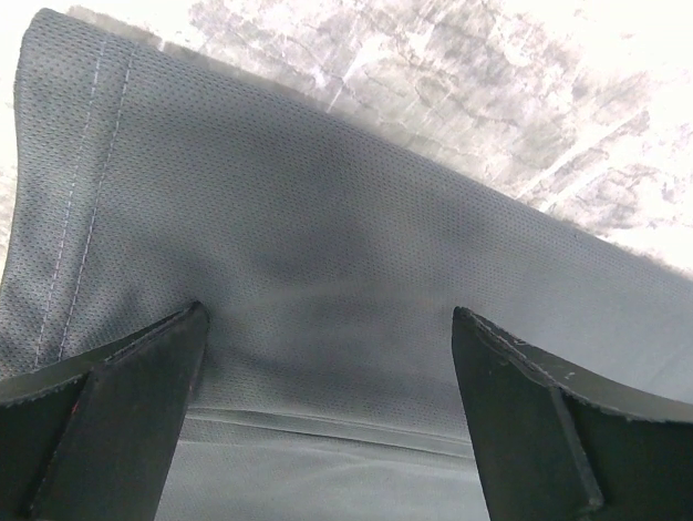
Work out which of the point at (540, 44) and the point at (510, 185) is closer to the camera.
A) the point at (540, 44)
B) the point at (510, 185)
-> A)
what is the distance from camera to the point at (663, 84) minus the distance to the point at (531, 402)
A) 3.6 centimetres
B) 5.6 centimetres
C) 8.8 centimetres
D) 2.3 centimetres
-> B)
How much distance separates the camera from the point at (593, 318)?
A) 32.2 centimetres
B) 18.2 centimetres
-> B)
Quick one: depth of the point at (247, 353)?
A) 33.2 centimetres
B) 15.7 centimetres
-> B)
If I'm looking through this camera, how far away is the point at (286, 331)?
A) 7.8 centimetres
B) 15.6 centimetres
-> B)
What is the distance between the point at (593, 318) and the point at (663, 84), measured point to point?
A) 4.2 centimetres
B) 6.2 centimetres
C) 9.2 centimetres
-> C)
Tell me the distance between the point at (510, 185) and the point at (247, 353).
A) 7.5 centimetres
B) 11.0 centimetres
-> B)
